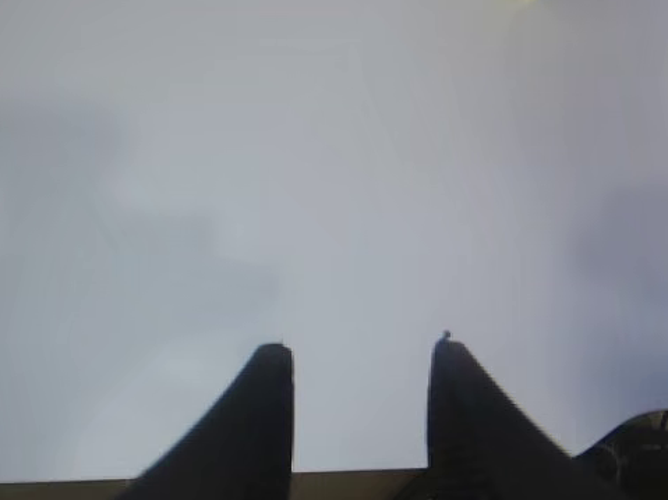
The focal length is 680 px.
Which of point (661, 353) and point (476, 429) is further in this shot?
point (661, 353)

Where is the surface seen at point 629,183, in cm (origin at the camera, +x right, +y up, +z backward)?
(16.6, 3.8, -38.3)

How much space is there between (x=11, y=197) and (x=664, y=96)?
377 millimetres

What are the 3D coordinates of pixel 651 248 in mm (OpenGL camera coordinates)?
(175, 1, -377)

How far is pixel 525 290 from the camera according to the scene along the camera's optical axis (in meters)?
0.377

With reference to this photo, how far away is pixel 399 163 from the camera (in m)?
0.390

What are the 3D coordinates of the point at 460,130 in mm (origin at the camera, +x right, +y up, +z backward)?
(73, 69, -392)

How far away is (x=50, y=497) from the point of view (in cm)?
45.7

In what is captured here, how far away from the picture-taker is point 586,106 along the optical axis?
391mm

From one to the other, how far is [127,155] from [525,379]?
25.4 cm

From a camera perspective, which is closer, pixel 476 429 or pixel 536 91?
pixel 476 429

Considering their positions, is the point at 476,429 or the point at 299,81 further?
the point at 299,81

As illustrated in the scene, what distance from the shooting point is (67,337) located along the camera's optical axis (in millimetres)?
381

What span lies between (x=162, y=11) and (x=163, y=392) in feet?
0.727

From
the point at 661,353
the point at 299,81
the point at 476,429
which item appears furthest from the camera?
the point at 299,81

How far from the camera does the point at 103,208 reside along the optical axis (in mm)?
391

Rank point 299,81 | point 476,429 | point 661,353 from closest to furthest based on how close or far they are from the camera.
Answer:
point 476,429
point 661,353
point 299,81

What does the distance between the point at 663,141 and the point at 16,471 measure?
0.394m

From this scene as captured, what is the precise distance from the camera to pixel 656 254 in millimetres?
376

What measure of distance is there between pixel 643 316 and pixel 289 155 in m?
0.214

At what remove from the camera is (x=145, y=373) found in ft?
1.237

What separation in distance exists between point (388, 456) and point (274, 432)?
284 mm

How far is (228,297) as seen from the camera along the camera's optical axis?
38.2cm
